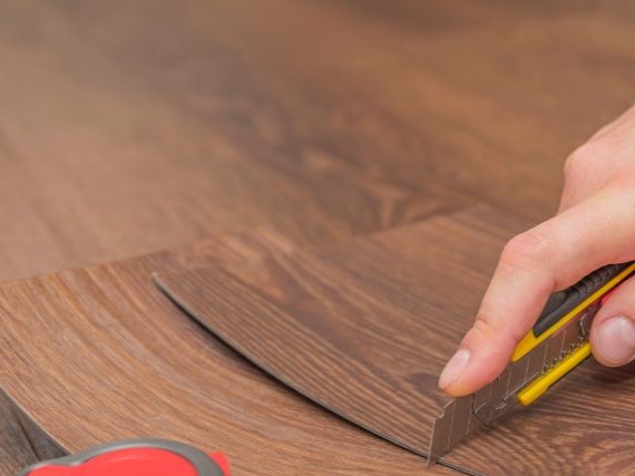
(1) dist the yellow utility knife at (533, 359) to the snap-off blade at (506, 388) in mm? Digits only.
Solution: 14
